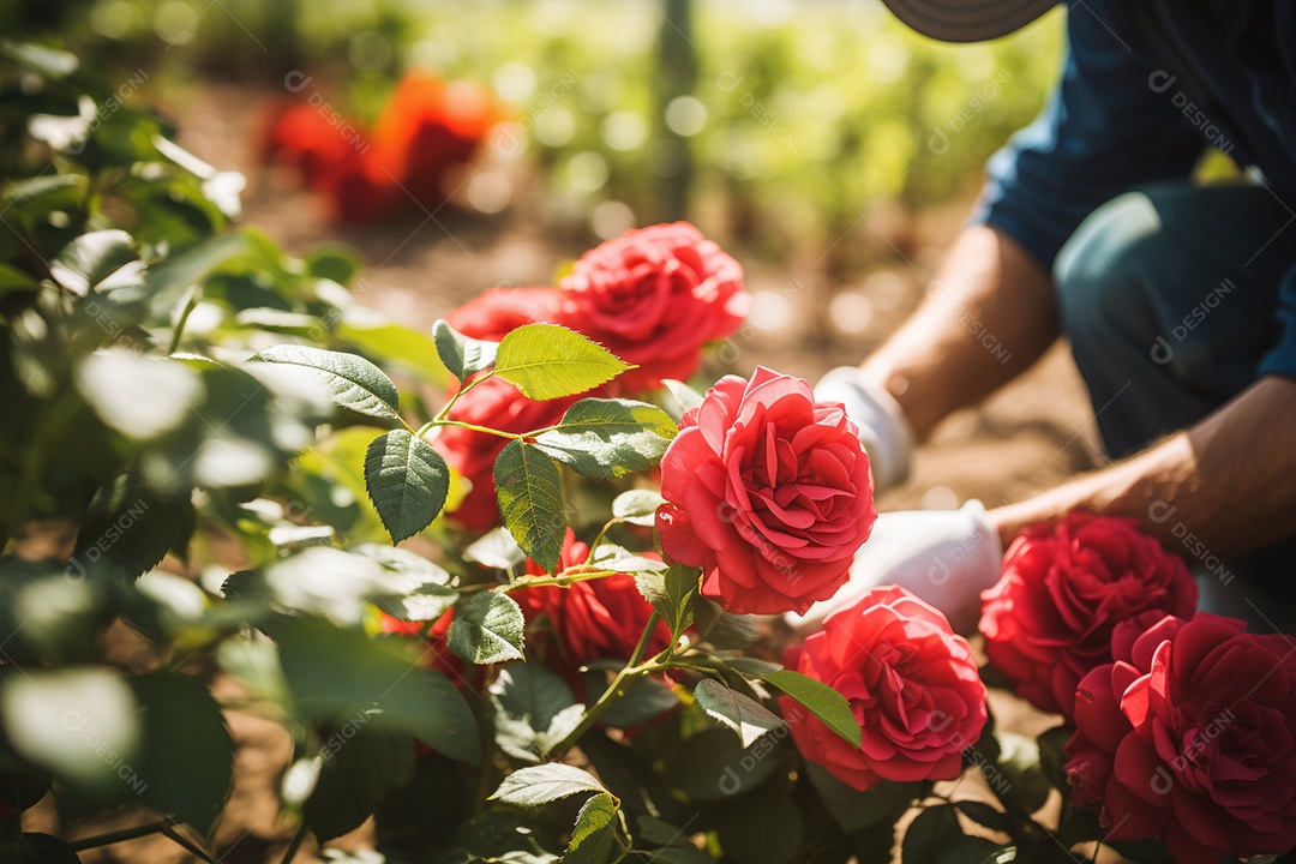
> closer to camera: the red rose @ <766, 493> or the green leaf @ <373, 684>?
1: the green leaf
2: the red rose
1: the green leaf
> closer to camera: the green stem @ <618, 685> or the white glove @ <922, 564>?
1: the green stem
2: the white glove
1: the green stem
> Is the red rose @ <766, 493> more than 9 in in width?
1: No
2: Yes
1: No
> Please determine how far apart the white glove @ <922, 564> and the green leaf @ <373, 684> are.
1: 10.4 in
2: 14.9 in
2: 14.9 in
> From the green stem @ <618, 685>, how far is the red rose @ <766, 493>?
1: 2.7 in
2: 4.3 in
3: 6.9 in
2: 4.3 in
